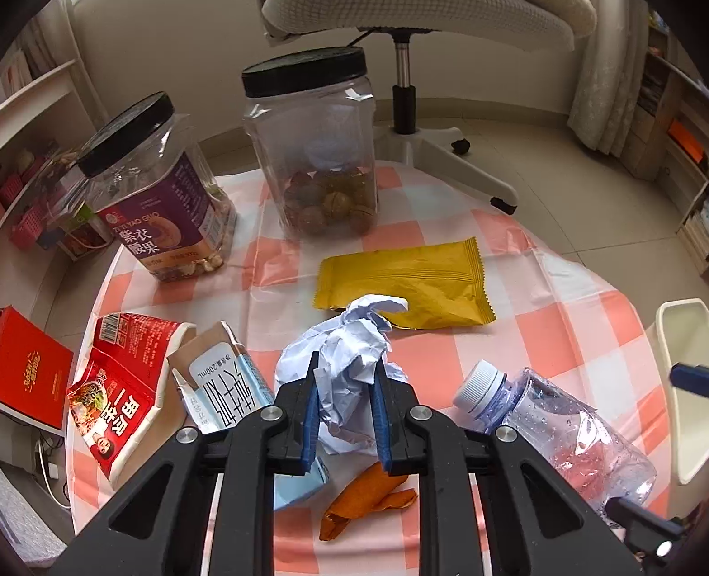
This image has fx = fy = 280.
Does the gap between the lens and the crumpled white paper ball near (352, 351) exceed 7 cm?
A: No
B: Yes
B
Does the gap between the lens and the checked tablecloth near (533, 319) exceed 9 cm?
A: Yes
B: No
A
Does the gap between the lens and the yellow snack wrapper near (411, 283) exceed 40 cm?
A: Yes
B: No
B
Does the gap between the lens and the torn red package near (121, 391) exceed 7 cm?
A: Yes
B: No
A
Does the gap between the lens and the office chair near (417, 134) exceed 93 cm?
A: Yes
B: No
B
Does the gap between the lens and the small milk carton near (230, 382) exceed 20 cm?
A: No
B: Yes
A
Tell me which of the spot at (348, 98) and the spot at (362, 354) sits nearer to the lens.
A: the spot at (348, 98)
B: the spot at (362, 354)
B
which one closer to camera, the spot at (148, 275) or the spot at (490, 409)?
A: the spot at (148, 275)
B: the spot at (490, 409)
B
